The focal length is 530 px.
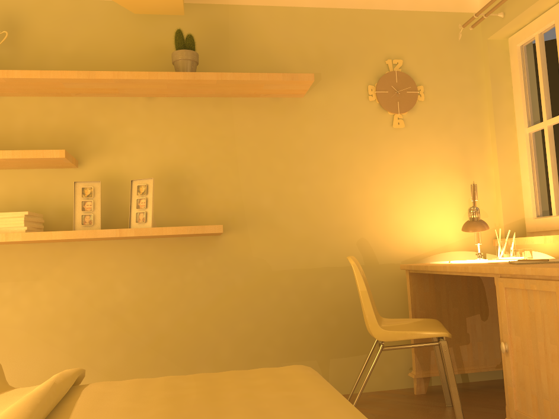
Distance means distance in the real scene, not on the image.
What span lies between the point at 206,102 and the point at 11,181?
1131 millimetres

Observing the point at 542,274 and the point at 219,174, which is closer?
the point at 542,274

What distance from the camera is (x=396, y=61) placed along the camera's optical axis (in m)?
3.23

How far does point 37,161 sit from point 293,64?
1.52 meters

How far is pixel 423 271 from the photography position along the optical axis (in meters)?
2.76

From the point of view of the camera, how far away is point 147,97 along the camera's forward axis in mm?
2976

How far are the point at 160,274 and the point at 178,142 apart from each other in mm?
746

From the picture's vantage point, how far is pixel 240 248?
9.77ft

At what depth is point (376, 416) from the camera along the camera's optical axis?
2561 mm

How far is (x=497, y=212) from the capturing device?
10.7ft

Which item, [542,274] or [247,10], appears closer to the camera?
[542,274]

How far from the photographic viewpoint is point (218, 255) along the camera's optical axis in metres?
2.96

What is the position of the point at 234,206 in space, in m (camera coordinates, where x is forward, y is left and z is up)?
(3.00, 0.26, 0.02)

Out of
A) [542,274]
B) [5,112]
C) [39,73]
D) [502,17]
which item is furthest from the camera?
[502,17]

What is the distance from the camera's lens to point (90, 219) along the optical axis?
2701 millimetres

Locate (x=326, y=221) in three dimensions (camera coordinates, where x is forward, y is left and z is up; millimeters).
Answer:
(3073, -278, -71)

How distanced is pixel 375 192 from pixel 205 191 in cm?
100

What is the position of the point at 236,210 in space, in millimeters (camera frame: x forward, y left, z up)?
(2996, 246, -5)

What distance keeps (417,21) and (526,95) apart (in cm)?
81

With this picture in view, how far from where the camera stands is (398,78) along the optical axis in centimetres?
321

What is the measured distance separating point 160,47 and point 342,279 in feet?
5.58

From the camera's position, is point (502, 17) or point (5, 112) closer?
point (5, 112)

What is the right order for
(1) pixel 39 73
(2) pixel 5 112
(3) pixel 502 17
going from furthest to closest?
(3) pixel 502 17
(2) pixel 5 112
(1) pixel 39 73
